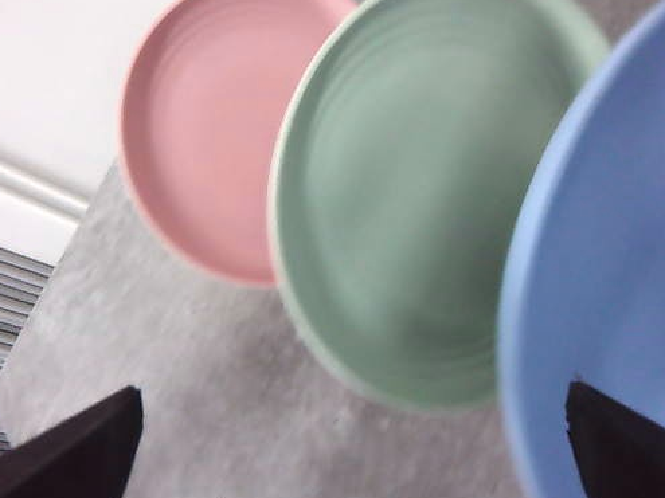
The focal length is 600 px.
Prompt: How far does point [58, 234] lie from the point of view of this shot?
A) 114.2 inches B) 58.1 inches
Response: B)

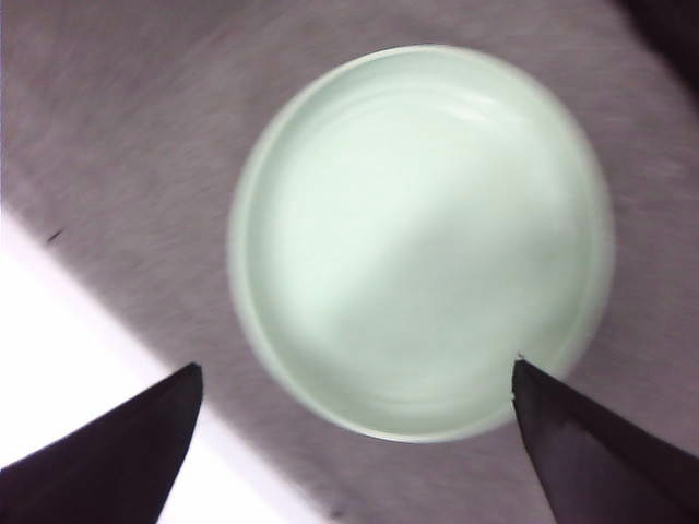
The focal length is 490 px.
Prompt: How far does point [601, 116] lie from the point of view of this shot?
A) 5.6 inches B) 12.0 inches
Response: B)

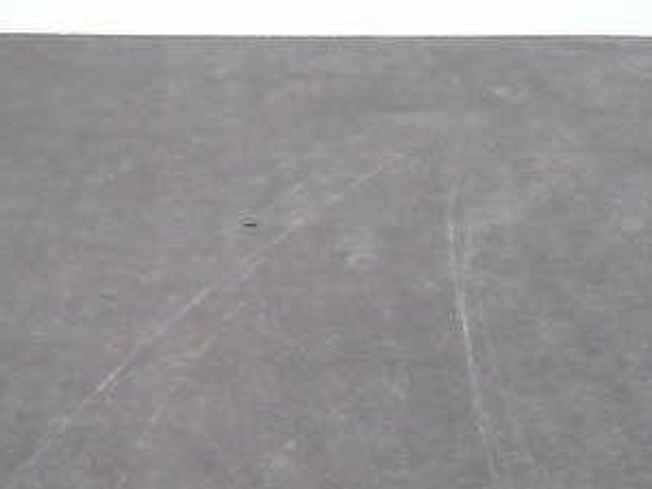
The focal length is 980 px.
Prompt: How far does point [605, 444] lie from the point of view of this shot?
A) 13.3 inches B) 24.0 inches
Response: A)

